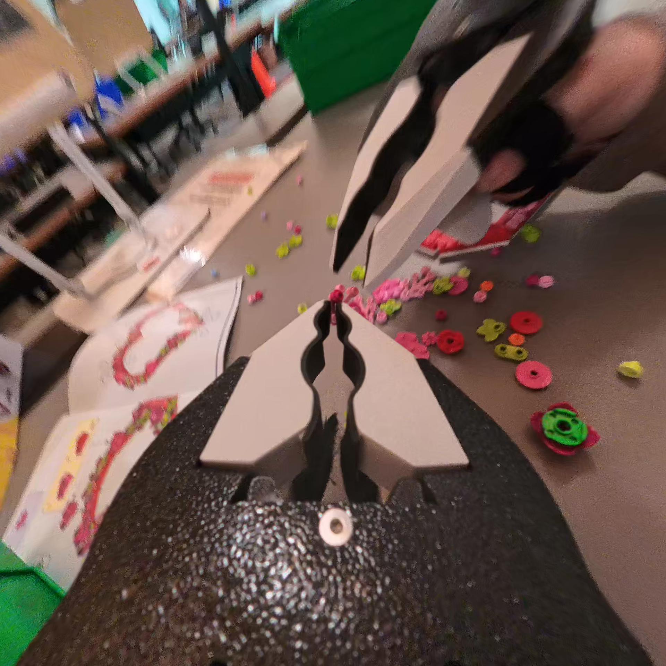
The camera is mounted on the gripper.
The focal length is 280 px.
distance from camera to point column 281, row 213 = 338mm.
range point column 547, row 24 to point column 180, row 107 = 1941mm.
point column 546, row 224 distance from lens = 203mm.
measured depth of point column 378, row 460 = 69mm.
